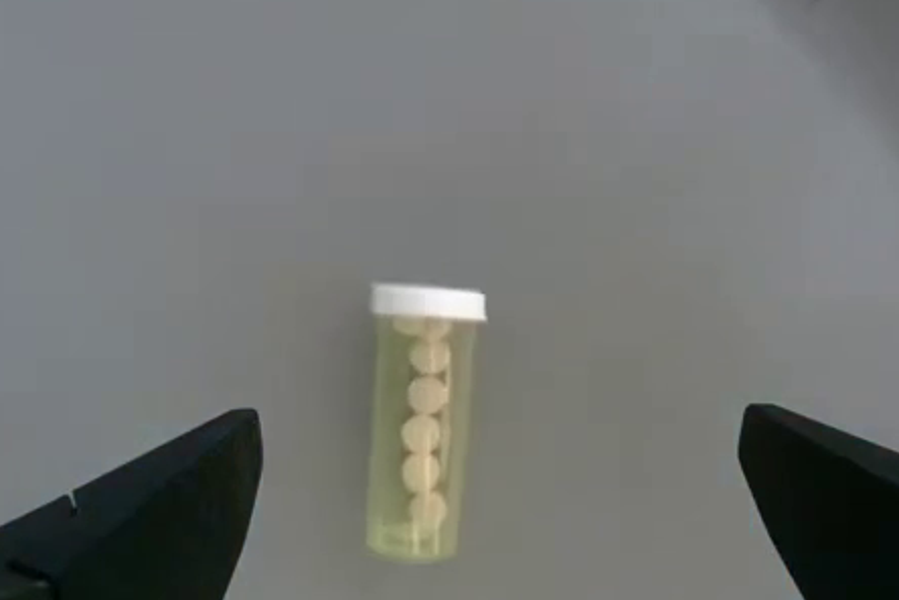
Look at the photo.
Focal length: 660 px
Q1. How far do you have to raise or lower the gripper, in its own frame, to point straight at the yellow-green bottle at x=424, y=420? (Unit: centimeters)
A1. down: 2.1

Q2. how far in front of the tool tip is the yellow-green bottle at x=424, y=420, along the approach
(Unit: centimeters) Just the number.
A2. 4.9

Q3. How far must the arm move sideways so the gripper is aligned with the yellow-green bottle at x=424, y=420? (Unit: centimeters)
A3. left: 1.8

